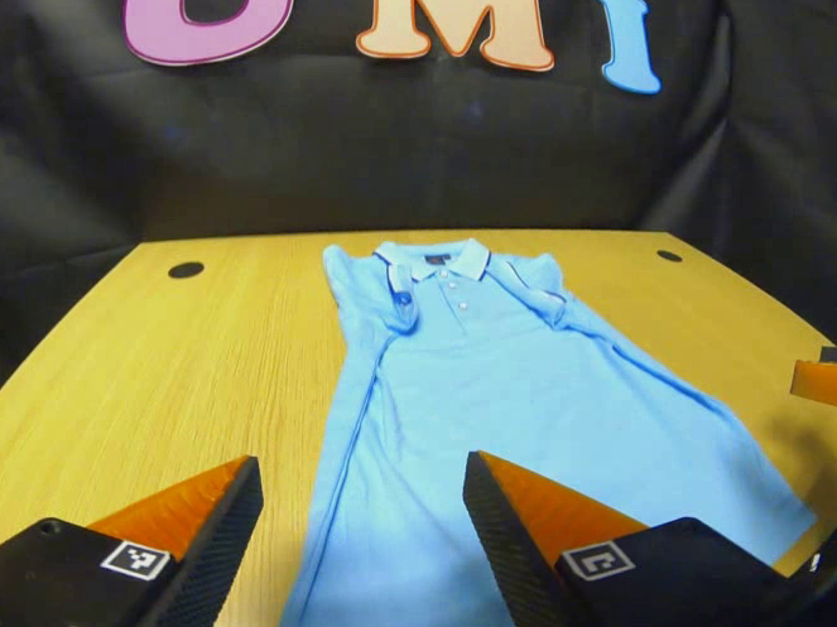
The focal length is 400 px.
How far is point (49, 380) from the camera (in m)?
0.289
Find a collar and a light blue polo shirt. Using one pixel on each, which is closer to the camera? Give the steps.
Collar: pixel (466, 252), depth ≈ 53.7 cm
Light blue polo shirt: pixel (489, 369), depth ≈ 32.5 cm
Comparison: 32.5 < 53.7
Answer: light blue polo shirt
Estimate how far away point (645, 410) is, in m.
0.261
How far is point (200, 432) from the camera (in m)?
0.259
